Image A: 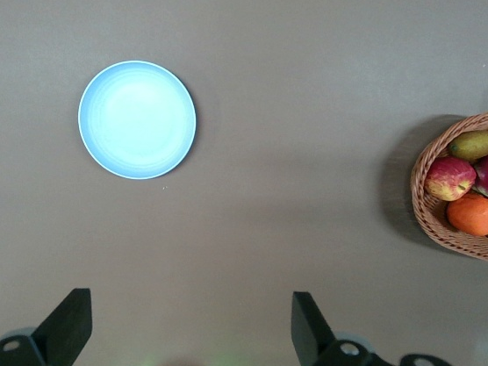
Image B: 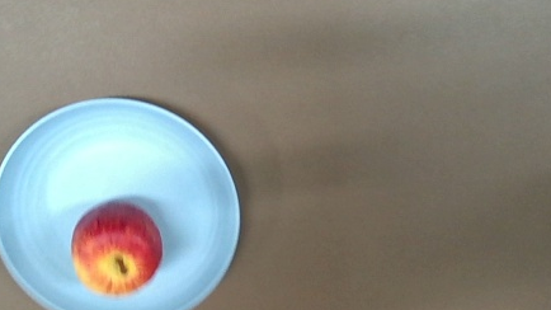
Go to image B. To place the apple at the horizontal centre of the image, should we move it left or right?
Right.
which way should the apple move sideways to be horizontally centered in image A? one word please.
Left.
